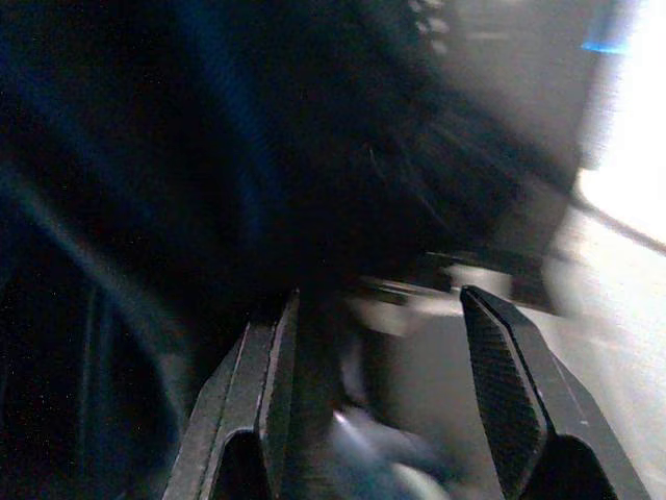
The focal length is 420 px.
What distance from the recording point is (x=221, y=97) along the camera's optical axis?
3.09 inches

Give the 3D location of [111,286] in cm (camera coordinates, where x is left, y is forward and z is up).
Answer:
(4.5, 8.5, -0.9)

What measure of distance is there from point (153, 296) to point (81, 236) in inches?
0.68

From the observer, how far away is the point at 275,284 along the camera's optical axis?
0.362 ft

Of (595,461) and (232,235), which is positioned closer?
(595,461)

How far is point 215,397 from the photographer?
0.070 metres

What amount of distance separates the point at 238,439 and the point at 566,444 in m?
0.051

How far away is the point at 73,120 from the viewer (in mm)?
70

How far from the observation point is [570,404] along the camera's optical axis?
6.9cm

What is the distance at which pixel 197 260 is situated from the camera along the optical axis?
3.55 inches

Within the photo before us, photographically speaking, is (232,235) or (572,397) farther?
(232,235)

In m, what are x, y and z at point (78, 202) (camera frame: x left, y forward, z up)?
(0.047, 0.076, 0.008)

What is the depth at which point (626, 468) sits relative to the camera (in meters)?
0.061

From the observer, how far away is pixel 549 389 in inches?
2.85

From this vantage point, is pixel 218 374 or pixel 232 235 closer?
pixel 218 374

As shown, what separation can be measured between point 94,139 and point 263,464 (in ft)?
0.203

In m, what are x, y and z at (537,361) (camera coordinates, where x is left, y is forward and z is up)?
(-0.038, 0.078, -0.022)

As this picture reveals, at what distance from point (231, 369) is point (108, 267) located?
0.032m

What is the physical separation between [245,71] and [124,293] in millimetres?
50

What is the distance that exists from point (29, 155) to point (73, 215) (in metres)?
0.012

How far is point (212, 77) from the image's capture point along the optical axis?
76 millimetres
